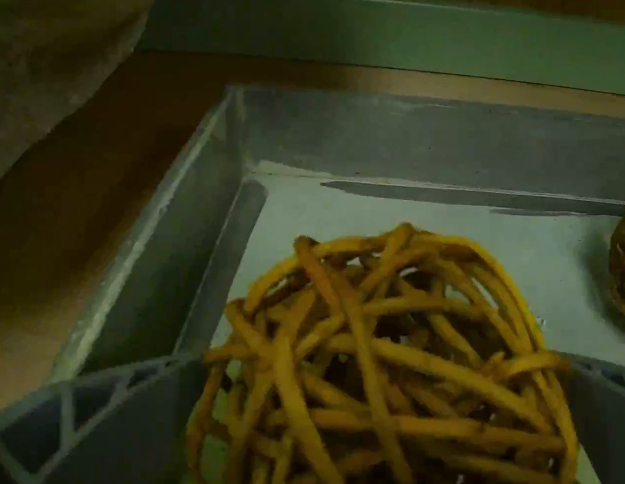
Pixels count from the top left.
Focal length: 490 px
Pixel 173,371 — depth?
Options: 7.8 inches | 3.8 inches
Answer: 3.8 inches
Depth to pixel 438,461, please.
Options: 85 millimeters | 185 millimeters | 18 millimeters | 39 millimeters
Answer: 85 millimeters
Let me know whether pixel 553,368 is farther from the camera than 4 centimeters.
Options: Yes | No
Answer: Yes
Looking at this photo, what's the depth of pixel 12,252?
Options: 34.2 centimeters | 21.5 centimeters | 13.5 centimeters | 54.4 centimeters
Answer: 21.5 centimeters
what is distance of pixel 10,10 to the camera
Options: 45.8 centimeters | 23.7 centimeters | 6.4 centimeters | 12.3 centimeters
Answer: 12.3 centimeters
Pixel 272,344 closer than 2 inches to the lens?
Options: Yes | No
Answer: No
